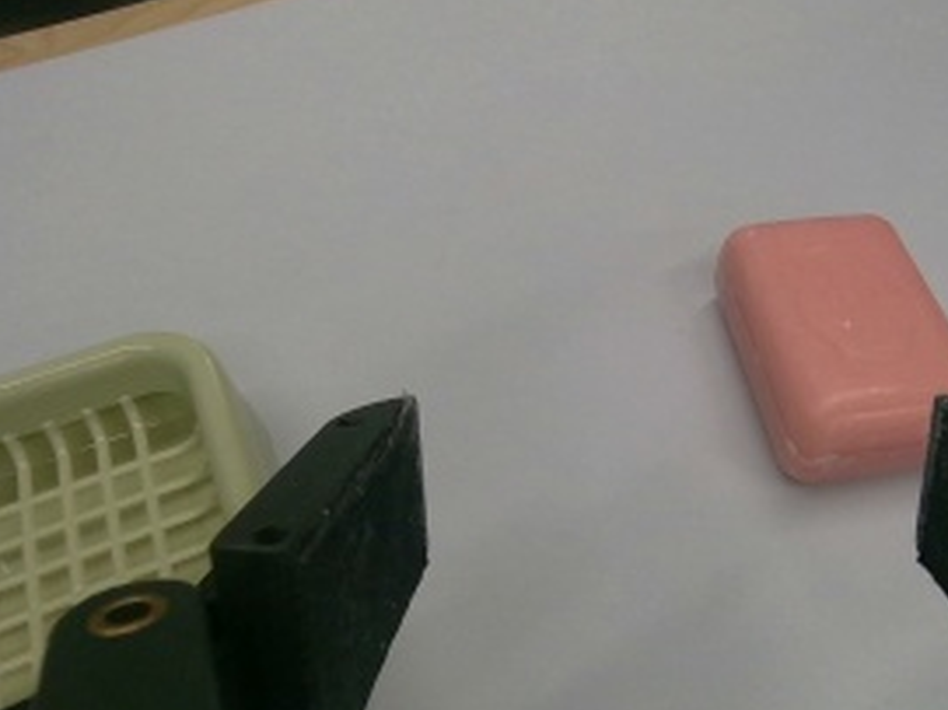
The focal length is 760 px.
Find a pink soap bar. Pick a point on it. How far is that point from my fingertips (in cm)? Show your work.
Where the fingertips would meet: pixel (663, 446), depth ≈ 11.2 cm
Pink soap bar: pixel (848, 348), depth ≈ 19.2 cm
Forward = object depth - fingertip depth = 19.2 - 11.2 = 8.0 cm
Right of the fingertips ≈ 5.5 cm
Down from the fingertips ≈ -2.0 cm
Total distance = √(forward² + right² + down²) = √(8.0² + 5.5² + (-2.0)²) = 9.9 cm
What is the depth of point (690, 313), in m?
0.235
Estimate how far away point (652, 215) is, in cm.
26.2
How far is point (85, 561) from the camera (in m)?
0.166
